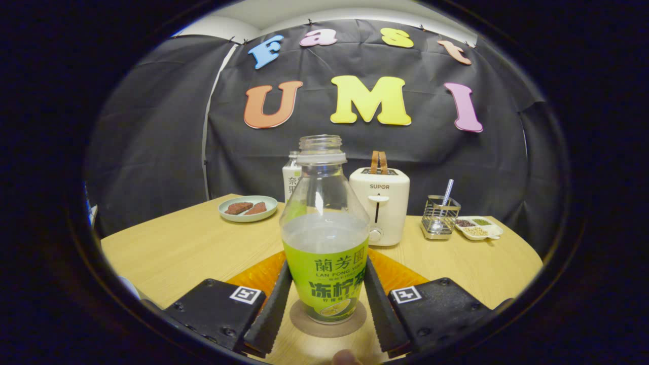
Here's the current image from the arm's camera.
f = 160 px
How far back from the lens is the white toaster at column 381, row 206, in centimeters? about 30.7 centimeters
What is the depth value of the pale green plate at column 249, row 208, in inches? about 21.0 inches
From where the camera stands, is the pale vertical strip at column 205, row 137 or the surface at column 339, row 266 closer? the surface at column 339, row 266
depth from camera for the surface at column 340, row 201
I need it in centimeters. about 10.5 centimeters
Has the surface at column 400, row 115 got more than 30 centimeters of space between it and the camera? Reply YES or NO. YES
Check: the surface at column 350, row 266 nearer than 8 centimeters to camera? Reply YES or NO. NO
